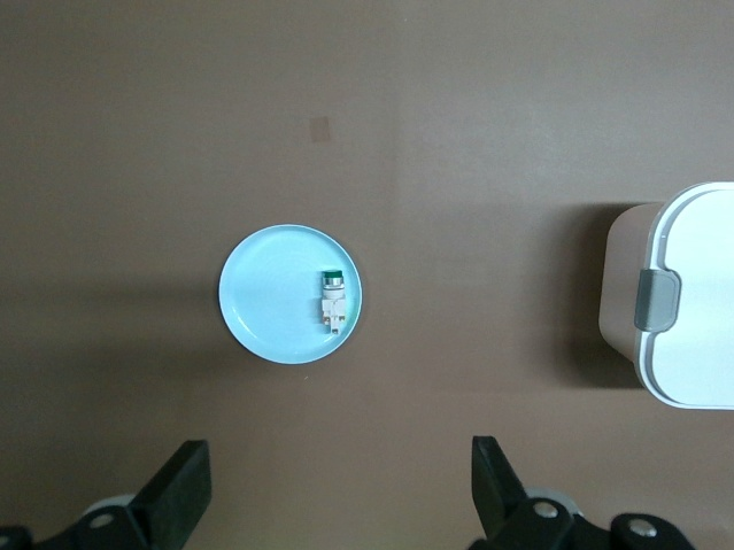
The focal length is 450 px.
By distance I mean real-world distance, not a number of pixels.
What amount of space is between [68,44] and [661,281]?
2.400 ft

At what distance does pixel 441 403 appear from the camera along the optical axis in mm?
621

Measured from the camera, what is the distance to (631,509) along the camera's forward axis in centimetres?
64.8

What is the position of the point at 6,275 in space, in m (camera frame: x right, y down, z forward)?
(-0.476, 0.000, 0.587)

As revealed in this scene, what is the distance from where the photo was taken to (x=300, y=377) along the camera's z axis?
61.3cm

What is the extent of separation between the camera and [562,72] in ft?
1.838

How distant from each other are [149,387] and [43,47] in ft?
1.471

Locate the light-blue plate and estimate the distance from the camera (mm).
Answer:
(259,316), 595 mm

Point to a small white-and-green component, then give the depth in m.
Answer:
(330,302), 0.564 m

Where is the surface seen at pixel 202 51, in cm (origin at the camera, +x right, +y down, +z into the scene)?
(-20.3, -27.6, 55.0)

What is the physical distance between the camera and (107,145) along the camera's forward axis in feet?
1.854

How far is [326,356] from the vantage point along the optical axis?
23.97 inches

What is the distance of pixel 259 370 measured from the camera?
24.04 inches

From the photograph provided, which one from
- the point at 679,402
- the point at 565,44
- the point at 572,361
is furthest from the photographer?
the point at 572,361

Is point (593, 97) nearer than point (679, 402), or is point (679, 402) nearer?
point (679, 402)

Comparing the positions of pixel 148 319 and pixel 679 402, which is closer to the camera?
pixel 679 402

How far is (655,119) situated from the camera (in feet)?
1.869

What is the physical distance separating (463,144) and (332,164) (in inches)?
6.70

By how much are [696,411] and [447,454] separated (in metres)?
0.364
